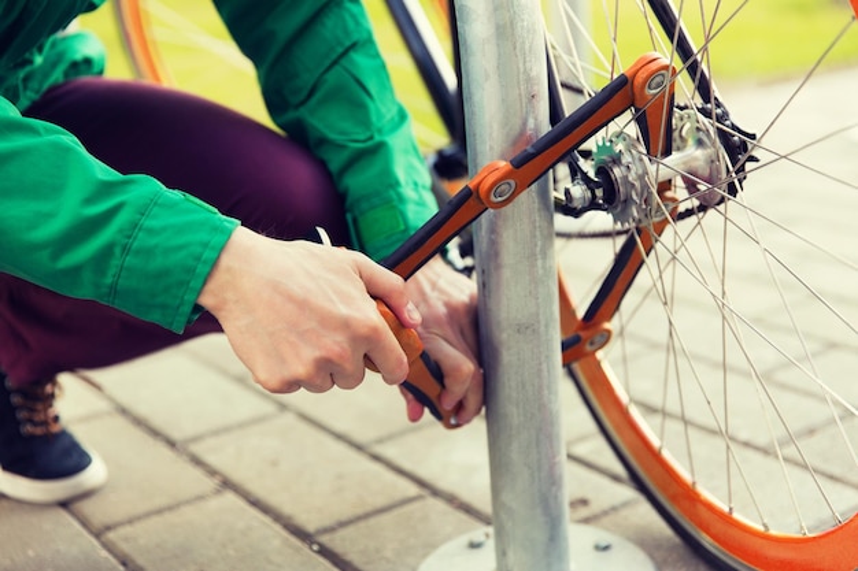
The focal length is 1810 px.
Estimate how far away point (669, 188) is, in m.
1.276
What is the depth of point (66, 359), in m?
1.560
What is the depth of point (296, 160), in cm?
148.8
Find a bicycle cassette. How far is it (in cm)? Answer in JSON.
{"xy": [625, 180], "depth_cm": 125.4}
